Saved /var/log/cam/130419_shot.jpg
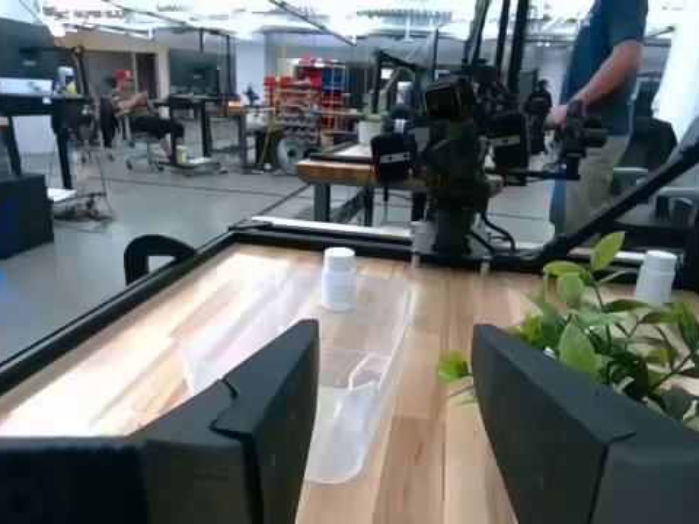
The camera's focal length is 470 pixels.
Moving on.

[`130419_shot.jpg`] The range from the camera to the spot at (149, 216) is 3.40 m.
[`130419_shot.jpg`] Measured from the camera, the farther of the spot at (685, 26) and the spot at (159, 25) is the spot at (159, 25).
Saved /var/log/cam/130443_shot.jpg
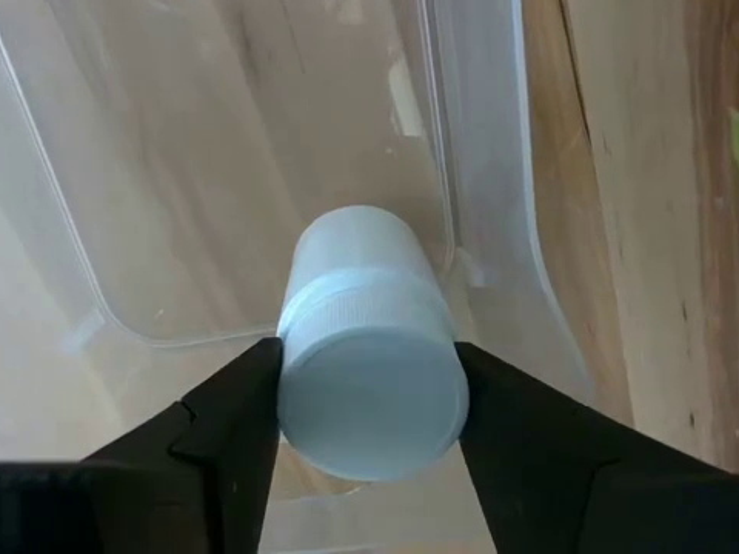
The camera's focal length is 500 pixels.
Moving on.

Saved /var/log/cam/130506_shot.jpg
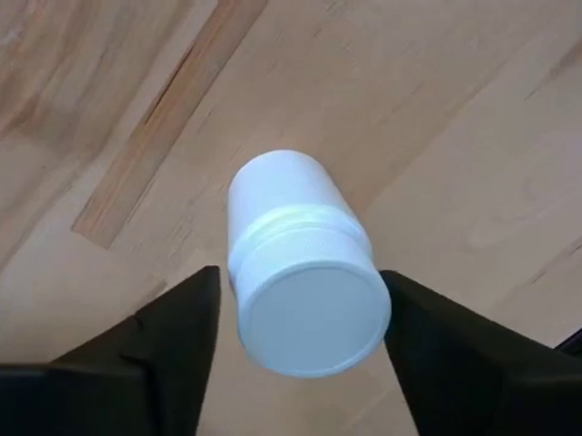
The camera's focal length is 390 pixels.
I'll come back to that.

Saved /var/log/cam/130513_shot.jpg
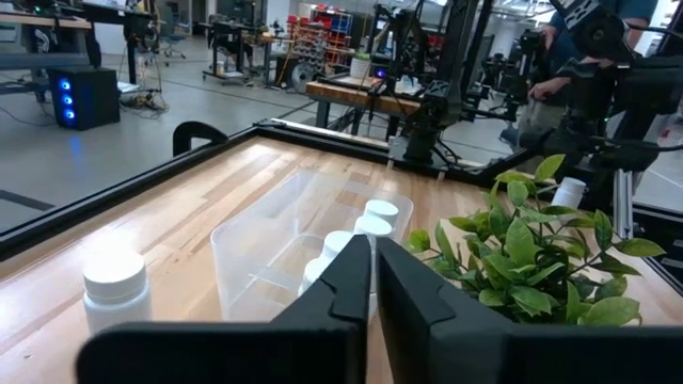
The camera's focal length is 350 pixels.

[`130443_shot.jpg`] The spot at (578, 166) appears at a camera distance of 0.15 m.
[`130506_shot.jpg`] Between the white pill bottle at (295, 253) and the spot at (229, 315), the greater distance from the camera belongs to the spot at (229, 315).
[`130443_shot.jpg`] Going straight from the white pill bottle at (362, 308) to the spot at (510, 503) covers 0.04 m.
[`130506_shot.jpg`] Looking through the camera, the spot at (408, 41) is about 0.14 m away.
